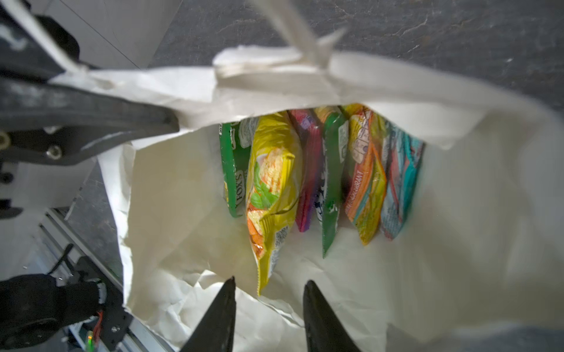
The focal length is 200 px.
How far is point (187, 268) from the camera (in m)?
0.167
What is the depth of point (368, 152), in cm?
15.3
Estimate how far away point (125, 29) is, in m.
0.551
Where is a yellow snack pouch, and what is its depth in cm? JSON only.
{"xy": [275, 163], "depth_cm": 13.8}
